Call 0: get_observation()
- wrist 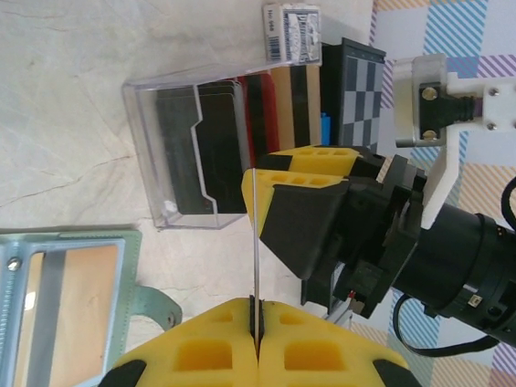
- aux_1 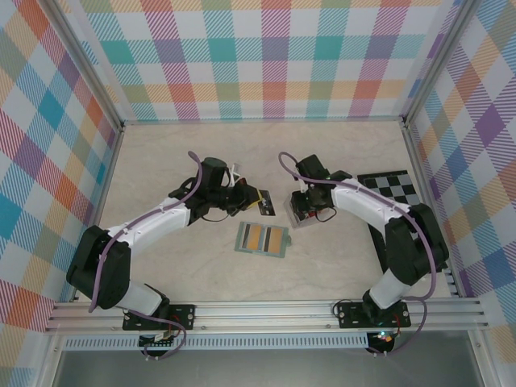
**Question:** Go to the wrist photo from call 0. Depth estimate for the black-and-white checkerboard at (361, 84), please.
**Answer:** ~47.7 centimeters

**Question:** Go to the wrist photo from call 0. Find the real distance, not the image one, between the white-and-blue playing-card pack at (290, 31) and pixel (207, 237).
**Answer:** ~21.3 centimeters

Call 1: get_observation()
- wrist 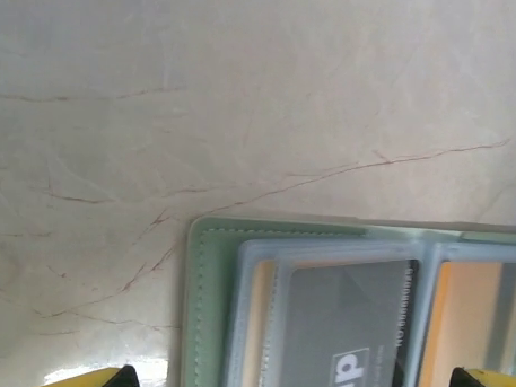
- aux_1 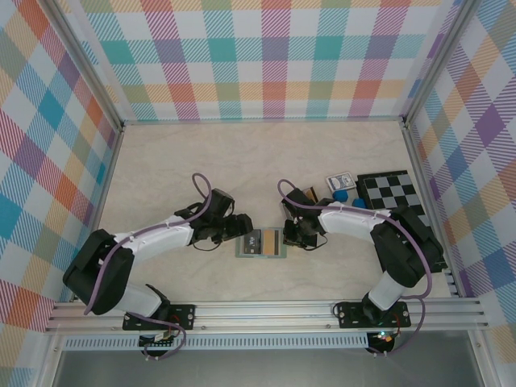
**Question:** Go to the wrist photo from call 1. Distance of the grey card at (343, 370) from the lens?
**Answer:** ~13.7 centimeters

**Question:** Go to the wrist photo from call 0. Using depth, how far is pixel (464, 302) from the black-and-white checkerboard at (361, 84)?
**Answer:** ~36.0 centimeters

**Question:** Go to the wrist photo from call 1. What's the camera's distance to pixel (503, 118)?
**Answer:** ~16.6 centimeters

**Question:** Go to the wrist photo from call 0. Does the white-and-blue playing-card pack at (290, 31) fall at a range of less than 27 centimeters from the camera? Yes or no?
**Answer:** no

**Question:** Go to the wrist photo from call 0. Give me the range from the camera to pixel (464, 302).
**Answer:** ~18.1 centimeters

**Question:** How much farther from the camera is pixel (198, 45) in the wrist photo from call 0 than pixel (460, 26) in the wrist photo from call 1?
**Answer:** 12.0 centimeters

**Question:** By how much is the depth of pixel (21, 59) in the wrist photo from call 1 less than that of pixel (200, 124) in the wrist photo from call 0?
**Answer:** 13.1 centimeters

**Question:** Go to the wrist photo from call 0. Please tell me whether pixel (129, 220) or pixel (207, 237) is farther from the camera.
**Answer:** pixel (207, 237)

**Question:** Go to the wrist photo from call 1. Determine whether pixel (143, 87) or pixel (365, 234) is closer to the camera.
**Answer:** pixel (143, 87)

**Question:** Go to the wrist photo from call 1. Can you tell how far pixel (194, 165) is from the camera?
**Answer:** ~11.9 centimeters

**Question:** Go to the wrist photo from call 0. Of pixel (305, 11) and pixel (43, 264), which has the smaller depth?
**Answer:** pixel (43, 264)

